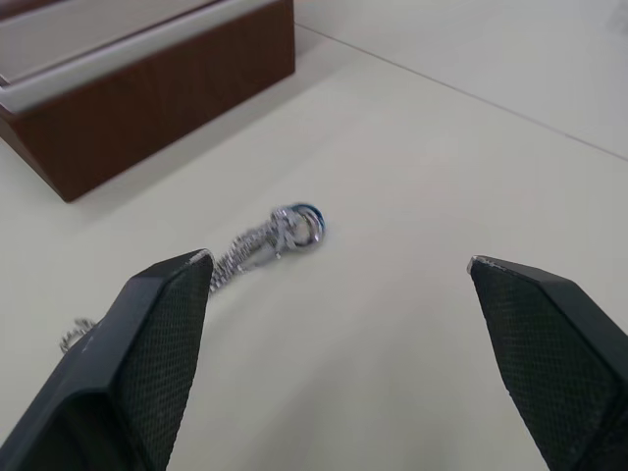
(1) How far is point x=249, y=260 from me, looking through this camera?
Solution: 16.9 cm
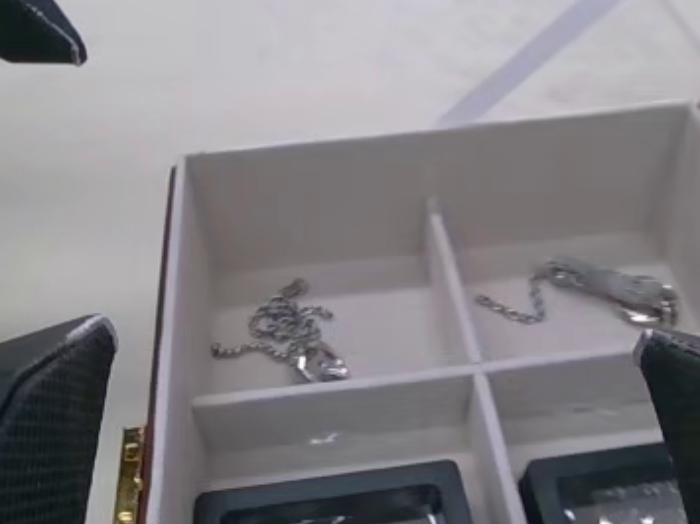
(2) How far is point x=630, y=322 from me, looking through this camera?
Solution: 25.1 cm
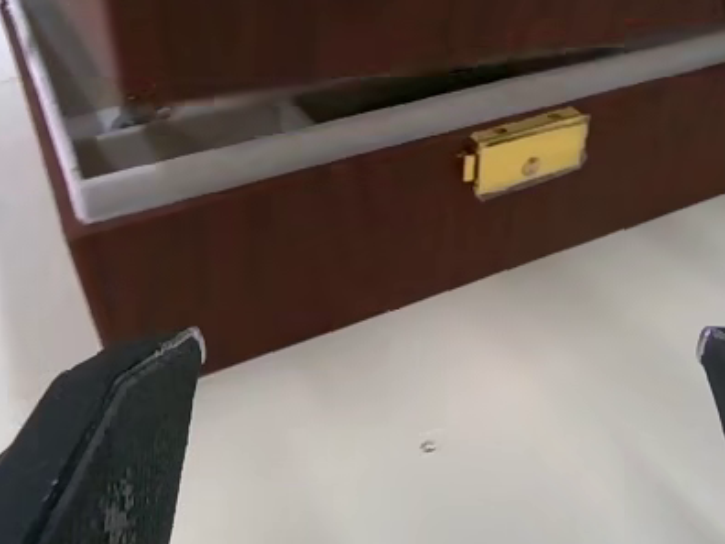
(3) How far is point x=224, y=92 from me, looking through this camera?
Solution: 13.5 cm
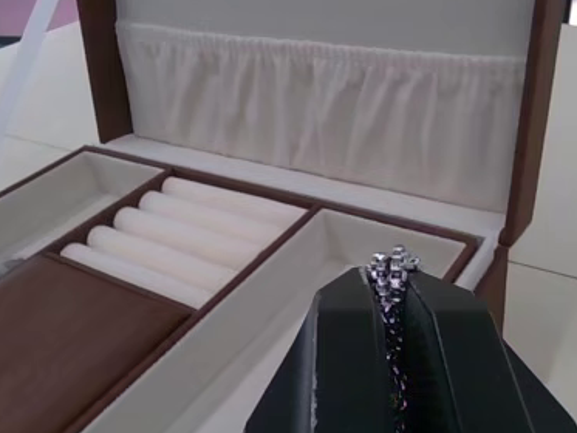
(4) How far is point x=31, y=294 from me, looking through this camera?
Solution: 22.0 cm
